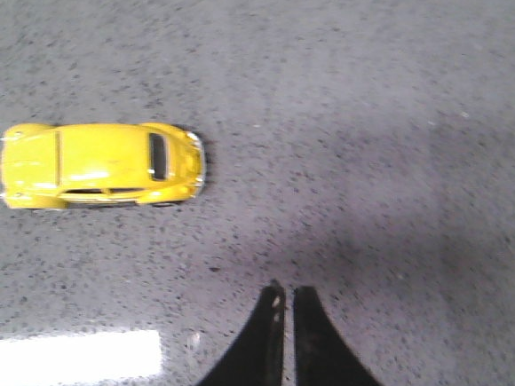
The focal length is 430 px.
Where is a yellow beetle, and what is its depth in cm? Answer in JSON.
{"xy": [90, 164], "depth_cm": 23.0}
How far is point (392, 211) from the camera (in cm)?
28.9
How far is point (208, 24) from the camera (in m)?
0.293
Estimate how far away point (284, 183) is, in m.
0.282
